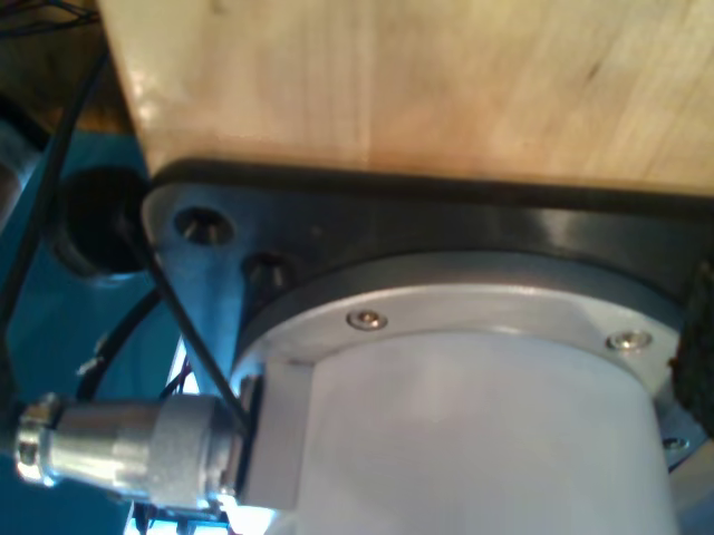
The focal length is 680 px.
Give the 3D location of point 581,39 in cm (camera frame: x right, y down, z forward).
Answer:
(3.5, -3.6, 10.6)

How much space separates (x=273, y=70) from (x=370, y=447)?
2.75 inches

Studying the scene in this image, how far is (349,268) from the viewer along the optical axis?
13.6 centimetres

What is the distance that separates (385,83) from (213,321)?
0.258ft

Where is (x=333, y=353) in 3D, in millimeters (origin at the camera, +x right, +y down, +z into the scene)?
(-5, 18, 147)

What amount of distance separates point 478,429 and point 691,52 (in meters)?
0.07

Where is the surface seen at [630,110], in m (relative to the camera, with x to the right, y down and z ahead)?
(0.047, -0.027, 0.115)

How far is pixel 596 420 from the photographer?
13.0 centimetres

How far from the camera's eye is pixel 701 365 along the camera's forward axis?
124mm

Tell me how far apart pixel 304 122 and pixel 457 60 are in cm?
2.9

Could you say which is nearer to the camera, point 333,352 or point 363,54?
point 363,54

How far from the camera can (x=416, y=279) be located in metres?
0.13

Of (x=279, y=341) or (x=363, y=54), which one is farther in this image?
(x=279, y=341)

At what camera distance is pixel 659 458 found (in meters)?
0.14

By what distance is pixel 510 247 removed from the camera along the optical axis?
0.427 feet

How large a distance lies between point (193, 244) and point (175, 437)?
0.139 ft

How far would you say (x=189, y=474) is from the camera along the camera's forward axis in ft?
0.48

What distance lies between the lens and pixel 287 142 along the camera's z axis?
0.13 m

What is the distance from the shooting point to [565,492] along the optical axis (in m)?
0.12
